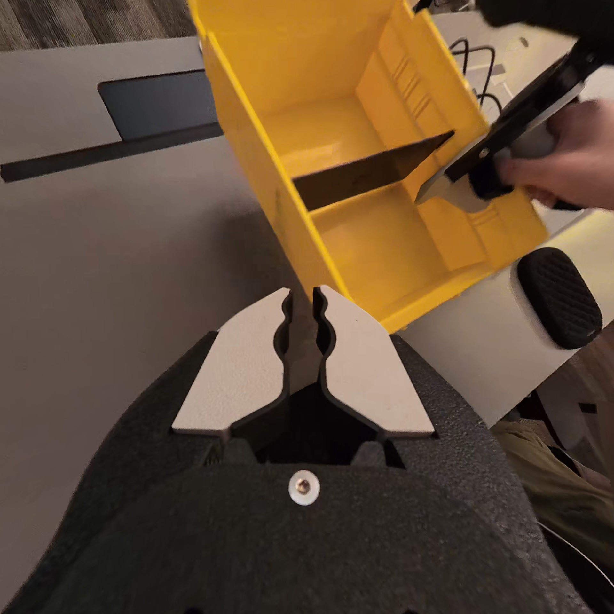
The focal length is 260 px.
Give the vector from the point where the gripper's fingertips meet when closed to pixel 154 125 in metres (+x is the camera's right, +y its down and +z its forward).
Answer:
(-0.213, -0.247, 0.218)

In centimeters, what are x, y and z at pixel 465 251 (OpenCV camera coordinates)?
(18.4, -6.4, 29.9)

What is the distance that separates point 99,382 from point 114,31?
173.6cm

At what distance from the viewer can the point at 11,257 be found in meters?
0.287

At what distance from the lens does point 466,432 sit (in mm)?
64

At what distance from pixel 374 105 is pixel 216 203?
9.28 inches

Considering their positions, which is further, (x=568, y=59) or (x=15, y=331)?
(x=15, y=331)

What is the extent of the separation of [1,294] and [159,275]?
15.3cm

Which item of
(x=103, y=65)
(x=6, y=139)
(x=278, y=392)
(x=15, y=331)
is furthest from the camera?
(x=103, y=65)

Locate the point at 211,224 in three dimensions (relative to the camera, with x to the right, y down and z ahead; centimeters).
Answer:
(-13.0, -11.3, 35.2)

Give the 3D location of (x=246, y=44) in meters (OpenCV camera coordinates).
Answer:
(-0.052, -0.227, 0.223)

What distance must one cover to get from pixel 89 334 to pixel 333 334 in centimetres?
32.1

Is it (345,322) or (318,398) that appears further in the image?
(318,398)

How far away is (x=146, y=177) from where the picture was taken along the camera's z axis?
343 millimetres

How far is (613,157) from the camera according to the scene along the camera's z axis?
0.185 meters

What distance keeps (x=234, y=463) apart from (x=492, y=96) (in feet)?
1.977

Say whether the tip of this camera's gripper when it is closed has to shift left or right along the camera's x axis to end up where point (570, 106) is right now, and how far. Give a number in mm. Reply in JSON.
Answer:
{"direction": "right", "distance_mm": 211}

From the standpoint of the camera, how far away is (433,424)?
0.065 m

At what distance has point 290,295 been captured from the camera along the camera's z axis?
0.119 metres

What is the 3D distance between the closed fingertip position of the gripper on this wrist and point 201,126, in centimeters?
38.2

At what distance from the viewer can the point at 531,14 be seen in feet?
0.581

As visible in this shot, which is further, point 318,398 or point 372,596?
point 318,398

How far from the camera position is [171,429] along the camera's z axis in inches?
2.47

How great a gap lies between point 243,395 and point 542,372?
560 mm

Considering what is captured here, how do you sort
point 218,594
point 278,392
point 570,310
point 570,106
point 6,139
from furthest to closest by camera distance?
1. point 570,310
2. point 6,139
3. point 570,106
4. point 278,392
5. point 218,594

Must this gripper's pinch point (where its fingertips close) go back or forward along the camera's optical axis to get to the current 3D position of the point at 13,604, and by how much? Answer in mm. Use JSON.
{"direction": "back", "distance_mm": 105}

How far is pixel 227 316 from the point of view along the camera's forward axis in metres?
0.331
